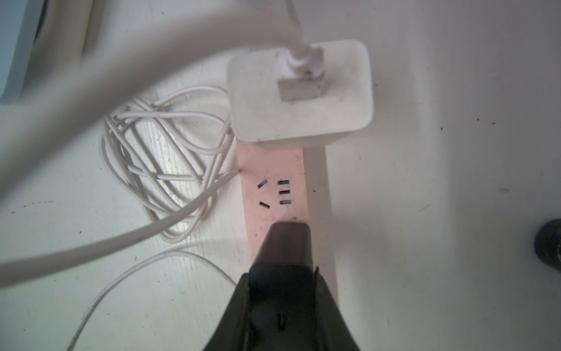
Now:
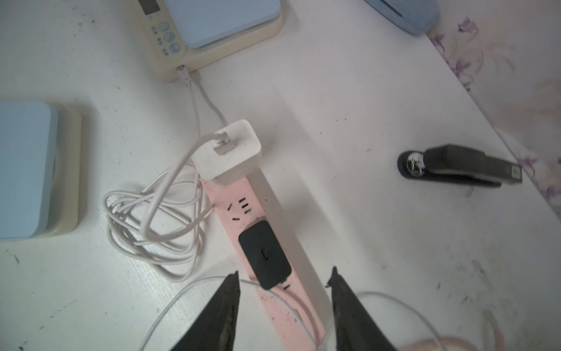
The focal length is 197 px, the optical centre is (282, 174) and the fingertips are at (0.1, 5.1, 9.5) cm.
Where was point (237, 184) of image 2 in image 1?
[286, 155]
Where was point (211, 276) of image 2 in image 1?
[209, 260]
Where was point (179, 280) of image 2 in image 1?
[169, 238]
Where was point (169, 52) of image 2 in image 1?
out of view
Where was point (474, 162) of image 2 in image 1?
out of view
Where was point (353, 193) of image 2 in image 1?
[445, 242]
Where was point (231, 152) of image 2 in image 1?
[307, 103]
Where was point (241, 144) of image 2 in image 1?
[334, 95]
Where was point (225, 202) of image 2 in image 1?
[258, 174]
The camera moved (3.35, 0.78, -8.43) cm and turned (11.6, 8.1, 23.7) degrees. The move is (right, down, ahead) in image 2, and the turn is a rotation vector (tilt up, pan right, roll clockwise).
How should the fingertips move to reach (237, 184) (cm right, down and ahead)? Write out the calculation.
Match in image 1: (286, 155)
Lens distortion: small
Without the rotation = (286, 155) rotated by (-11.6, -8.1, -23.7) degrees = (259, 200)
Disparity in x = 259 − 237 = 22 px
Pixels from centre = 259 − 282 = -23 px
Depth = (focal length × move right − pixels from centre × move ahead) ÷ disparity = (197 × 3.35 − (-23) × (-8.43)) ÷ 22 = (659.95 − 193.89) ÷ 22 = 466.06 ÷ 22 = 21.2 cm
Right of the camera = (x − centre x) × depth ÷ focal length = (237 − 282) × 21.2 ÷ 197 = -4.8 cm
Down from the camera = (y − centre y) × depth ÷ focal length = (184 − 174) × 21.2 ÷ 197 = 1.1 cm
Offset = (right, down, depth) − fingertips = (-4.8, 1.1, 21.2) − (0.1, 5.1, 9.5) = (-4.9, -4.0, 11.7) cm
If I closed now, would that point be between the fingertips? no
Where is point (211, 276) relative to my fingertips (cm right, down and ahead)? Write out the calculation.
Match in image 1: (209, 260)
Lens distortion: small
Without the rotation = (209, 260) rotated by (-11.6, -8.1, -23.7) degrees = (223, 353)
Disparity in y = 353 − 276 = 77 px
Pixels from centre = 353 − 174 = 179 px
Depth = (focal length × move down − pixels from centre × move ahead) ÷ disparity = (197 × 0.78 − 179 × (-8.43)) ÷ 77 = (153.66 − (-1508.97)) ÷ 77 = 1662.63 ÷ 77 = 21.6 cm
Right of the camera ≈ -7.8 cm
Down from the camera ≈ 10.4 cm
Offset = (right, down, depth) − fingertips = (-7.8, 10.4, 21.6) − (0.1, 5.1, 9.5) = (-7.9, 5.3, 12.1) cm
If I closed now, would that point be between the fingertips? no
